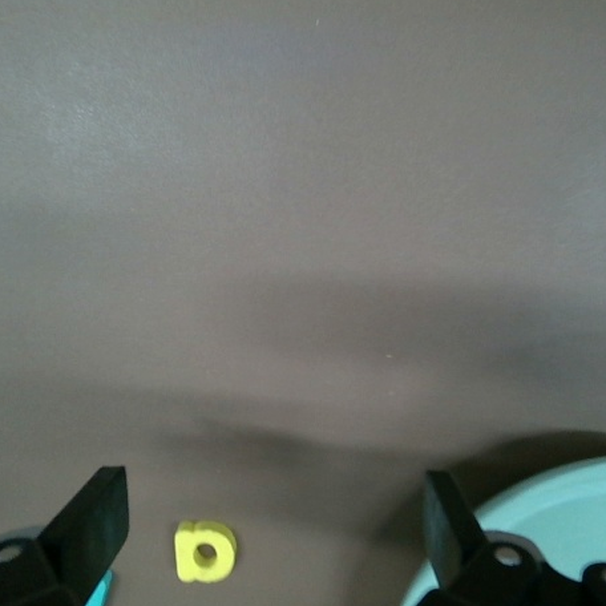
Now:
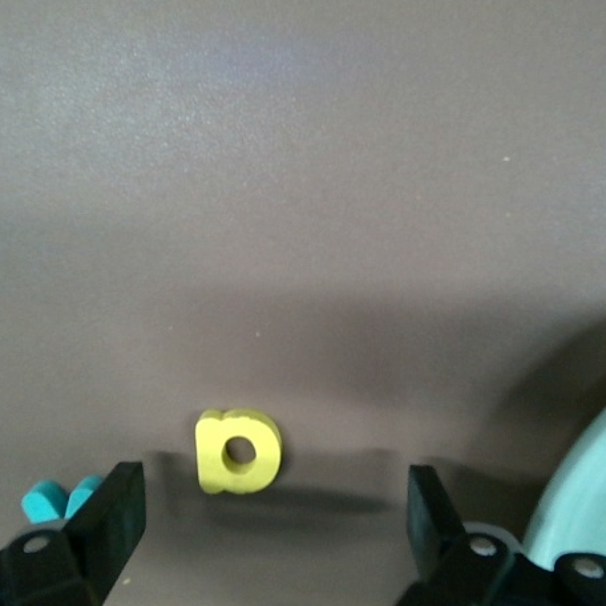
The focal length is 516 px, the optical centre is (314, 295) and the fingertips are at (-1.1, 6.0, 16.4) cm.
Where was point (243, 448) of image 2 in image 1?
[209, 549]
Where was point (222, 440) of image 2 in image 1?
[193, 545]
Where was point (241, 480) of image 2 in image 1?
[207, 573]
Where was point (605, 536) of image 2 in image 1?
out of view
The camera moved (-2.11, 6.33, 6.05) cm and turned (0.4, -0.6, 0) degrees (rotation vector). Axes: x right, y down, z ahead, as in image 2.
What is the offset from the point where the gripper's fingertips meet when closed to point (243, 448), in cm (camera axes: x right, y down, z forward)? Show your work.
Same point in image 1: (209, 549)
Lens distortion: small
Without the rotation = (209, 549) rotated by (-0.4, 0.6, 0) degrees = (214, 553)
Disparity in y = 553 - 448 = 105 px
Pixels from centre = 553 - 295 = 258 px
Depth = (focal length × move down - pixels from centre × move ahead) / disparity = (516 × 6.33 - 258 × 6.05) / 105 = (3266.28 - 1560.9) / 105 = 1705.38 / 105 = 16.2 cm
Right of the camera = (x - centre x) × depth / focal length = (243 - 314) × 16.2 / 516 = -2.2 cm
Down from the camera = (y - centre y) × depth / focal length = (448 - 295) × 16.2 / 516 = 4.8 cm
From the fingertips = (right, down, depth) - fingertips = (-2.2, 4.8, 16.2) - (-1.1, 6.0, 16.4) = (-1.1, -1.2, -0.2) cm
Is that point where the fingertips would close? maybe
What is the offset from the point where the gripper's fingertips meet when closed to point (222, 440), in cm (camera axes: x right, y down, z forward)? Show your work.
Same point in image 1: (193, 545)
Lens distortion: small
Without the rotation = (193, 545) rotated by (-0.4, 0.6, 0) degrees = (198, 549)
Disparity in y = 549 - 440 = 109 px
Pixels from centre = 549 - 295 = 254 px
Depth = (focal length × move down - pixels from centre × move ahead) / disparity = (516 × 6.33 - 254 × 6.05) / 109 = (3266.28 - 1536.7) / 109 = 1729.58 / 109 = 15.9 cm
Right of the camera = (x - centre x) × depth / focal length = (222 - 314) × 15.9 / 516 = -2.8 cm
Down from the camera = (y - centre y) × depth / focal length = (440 - 295) × 15.9 / 516 = 4.5 cm
From the fingertips = (right, down, depth) - fingertips = (-2.8, 4.5, 15.9) - (-1.1, 6.0, 16.4) = (-1.7, -1.5, -0.5) cm
Is that point where the fingertips would close? maybe
